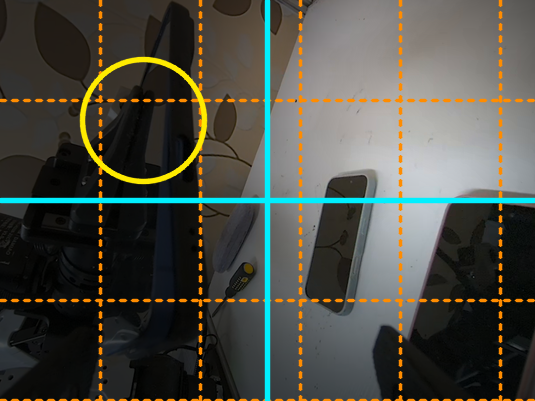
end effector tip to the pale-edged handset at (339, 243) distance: 28 cm
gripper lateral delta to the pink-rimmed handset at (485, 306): right: 17 cm
